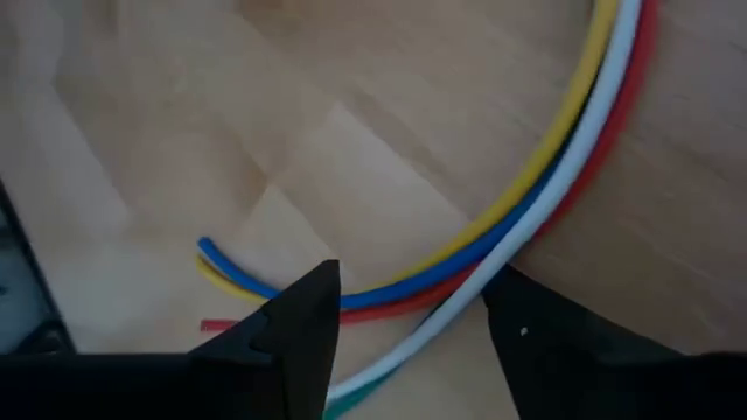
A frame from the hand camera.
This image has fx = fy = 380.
Query: Would you say the white strip at 538,214 is left or right of the gripper?
Result: right
Query: How far does the white strip at 538,214 lie from the point of view of this shot?
Result: 9.2 centimeters
Query: What vertical correction in the tool frame aligns the tool tip with the white strip at 538,214?
Result: 2.3 centimeters up
